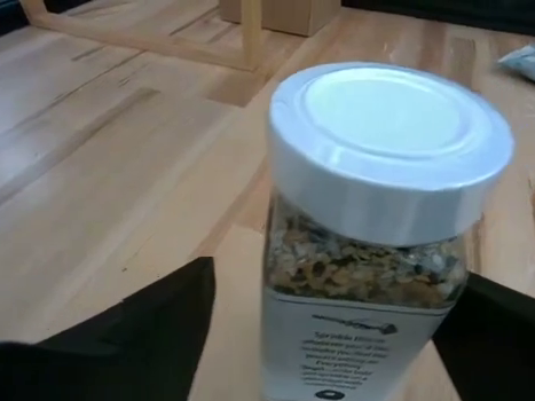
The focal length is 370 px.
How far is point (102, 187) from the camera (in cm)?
21.6
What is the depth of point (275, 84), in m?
0.32
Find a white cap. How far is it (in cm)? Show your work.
Pixel: (392, 143)
Endpoints: (269, 131), (497, 177)
Span in pixels = √((497 - 269)² + (177 - 131)²) = 233 px
True span ≈ 4.2 cm
Depth = focal length × true span / span in pixels = 370 × 4.2 / 233 = 6.7 cm
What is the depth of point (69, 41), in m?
0.37
